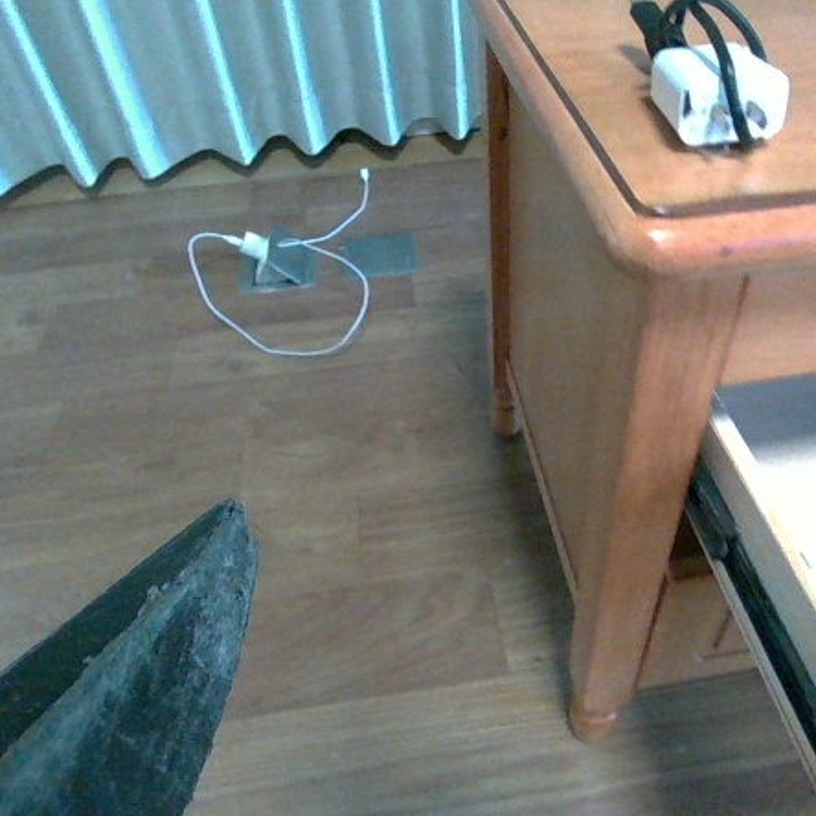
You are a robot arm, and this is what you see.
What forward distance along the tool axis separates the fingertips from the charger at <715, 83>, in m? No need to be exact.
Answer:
0.20 m.
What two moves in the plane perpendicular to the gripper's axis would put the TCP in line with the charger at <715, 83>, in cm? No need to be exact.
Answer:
8 cm to the right; 3 cm up.
